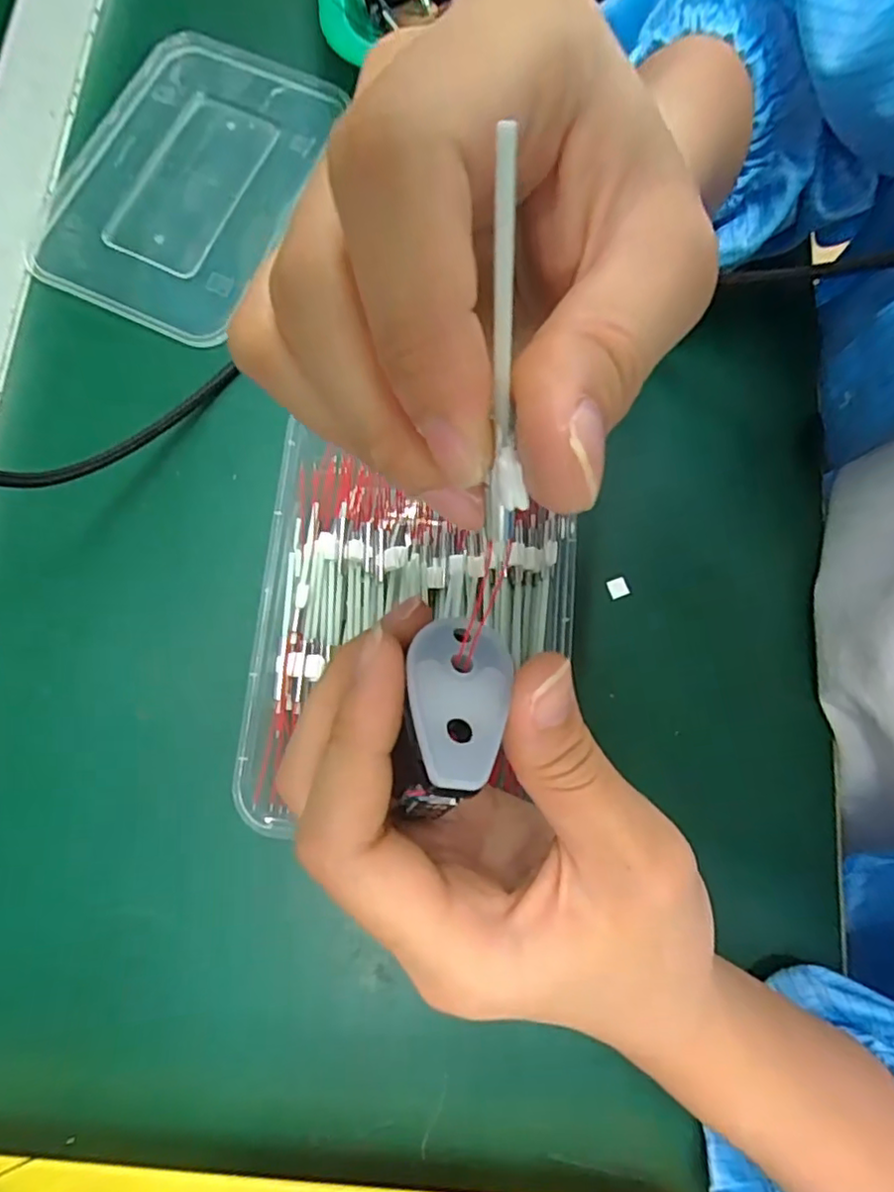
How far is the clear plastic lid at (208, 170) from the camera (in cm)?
32.0
